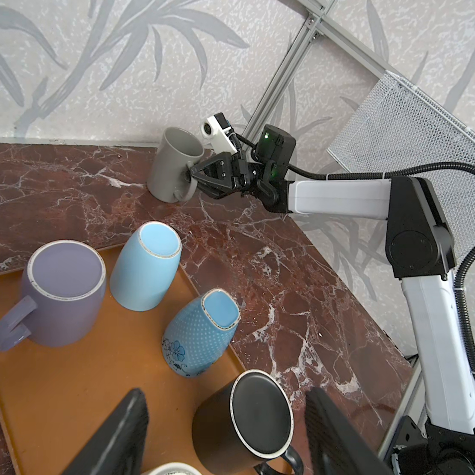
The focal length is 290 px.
From where this photo was taken, how far away is the purple mug near column 63, row 279?
30.0 cm.

What's the minimum gripper opening that fits around the small blue flowered cup?
7.1 cm.

What's the overall length of the small blue flowered cup?
11.7 cm.

Please report the distance between the lens and the small blue flowered cup.
34.0 cm.

How far back from the lens is the grey mug near column 172, row 150?
51.8 cm.

Give me the range from the camera to the orange tray.
31.2 cm.

